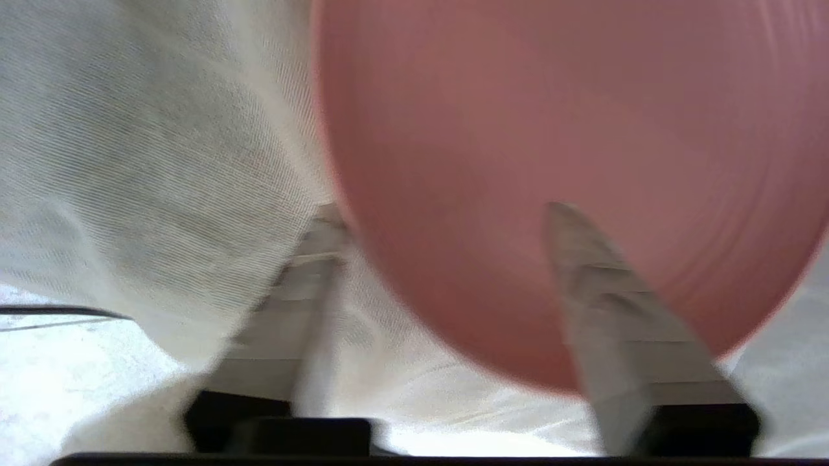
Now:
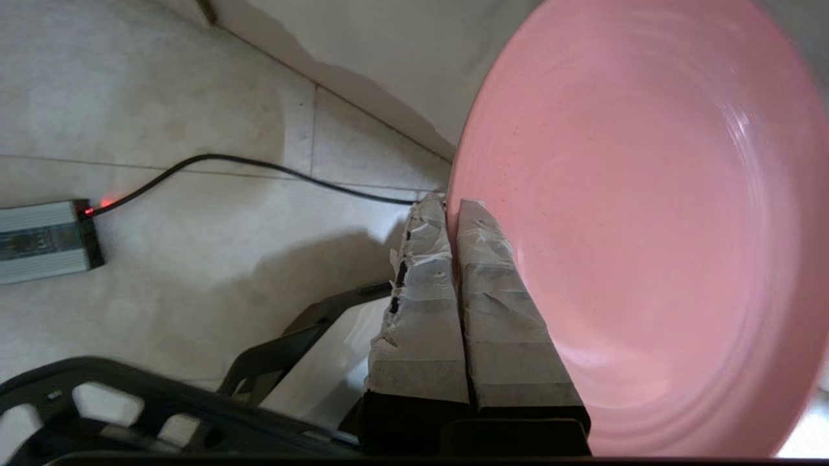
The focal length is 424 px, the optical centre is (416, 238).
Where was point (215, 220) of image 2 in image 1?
out of view
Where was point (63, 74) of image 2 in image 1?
out of view
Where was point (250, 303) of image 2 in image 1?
out of view
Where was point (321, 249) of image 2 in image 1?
[159, 400]
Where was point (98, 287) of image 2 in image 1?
out of view
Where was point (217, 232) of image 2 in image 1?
out of view
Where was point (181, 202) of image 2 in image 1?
out of view
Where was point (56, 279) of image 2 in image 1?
out of view
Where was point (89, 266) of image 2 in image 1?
out of view
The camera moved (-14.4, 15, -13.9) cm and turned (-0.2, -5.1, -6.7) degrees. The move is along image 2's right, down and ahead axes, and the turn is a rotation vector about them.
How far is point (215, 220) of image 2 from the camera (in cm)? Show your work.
Match in image 1: out of view, so can't triangulate
Estimated depth ≈ 65.7 cm
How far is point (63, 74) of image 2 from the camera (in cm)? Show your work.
Match in image 1: out of view, so can't triangulate
Estimated depth ≈ 58.9 cm
